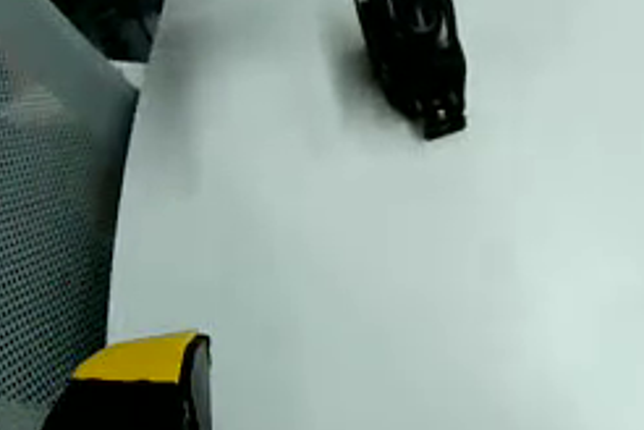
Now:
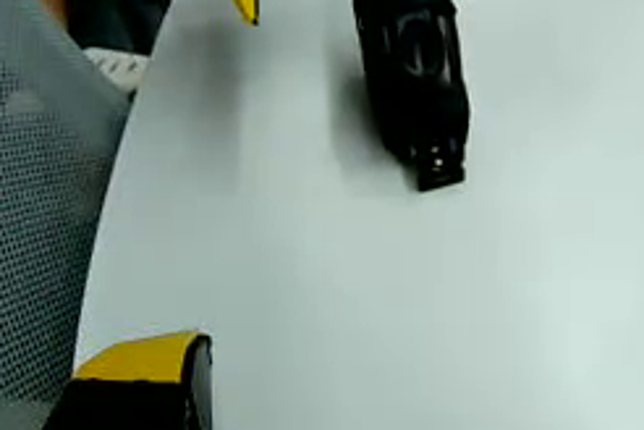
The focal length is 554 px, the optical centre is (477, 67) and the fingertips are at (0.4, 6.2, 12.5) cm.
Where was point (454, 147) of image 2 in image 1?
[454, 99]
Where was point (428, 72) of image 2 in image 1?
[428, 29]
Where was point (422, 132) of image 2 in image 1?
[425, 87]
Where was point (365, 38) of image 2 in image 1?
[365, 9]
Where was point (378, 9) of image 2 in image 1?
out of view
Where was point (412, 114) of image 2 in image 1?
[413, 72]
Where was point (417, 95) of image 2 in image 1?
[417, 55]
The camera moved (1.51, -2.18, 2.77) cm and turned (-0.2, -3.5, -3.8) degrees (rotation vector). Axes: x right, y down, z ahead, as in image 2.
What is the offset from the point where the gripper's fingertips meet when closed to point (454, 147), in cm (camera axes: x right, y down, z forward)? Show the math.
Same point in image 1: (454, 99)
Lens distortion: small
With the camera's turn undone = (454, 99) rotated by (0.2, 3.5, 3.8) degrees = (486, 97)
Parallax in y = 97 − 147 = -50 px
Pixels from centre = 97 − 67 = 30 px
Depth = (focal length × move down − pixels from centre × move ahead) / parallax = (554 × (-2.18) − 30 × 2.77) / (-50) = (-1207.72 − 83.1) / (-50) = -1290.82 / (-50) = 25.8 cm
Right of the camera = (x − centre x) × depth / focal length = (454 − 477) × 25.8 / 554 = -1.1 cm
Down from the camera = (y − centre y) × depth / focal length = (147 − 67) × 25.8 / 554 = 3.7 cm
Offset = (right, down, depth) − fingertips = (-1.1, 3.7, 25.8) − (0.4, 6.2, 12.5) = (-1.5, -2.5, 13.3) cm
Is that point where the fingertips would close? no
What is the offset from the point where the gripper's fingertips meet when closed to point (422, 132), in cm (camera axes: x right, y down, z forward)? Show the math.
Same point in image 1: (425, 87)
Lens distortion: small
With the camera's turn undone = (425, 87) rotated by (0.2, 3.5, 3.8) degrees = (458, 83)
Parallax in y = 83 − 132 = -49 px
Pixels from centre = 83 − 67 = 16 px
Depth = (focal length × move down − pixels from centre × move ahead) / parallax = (554 × (-2.18) − 16 × 2.77) / (-49) = (-1207.72 − 44.32) / (-49) = -1252.04 / (-49) = 25.6 cm
Right of the camera = (x − centre x) × depth / focal length = (422 − 477) × 25.6 / 554 = -2.5 cm
Down from the camera = (y − centre y) × depth / focal length = (132 − 67) × 25.6 / 554 = 3.0 cm
Offset = (right, down, depth) − fingertips = (-2.5, 3.0, 25.6) − (0.4, 6.2, 12.5) = (-2.9, -3.2, 13.1) cm
Is that point where the fingertips would close? no
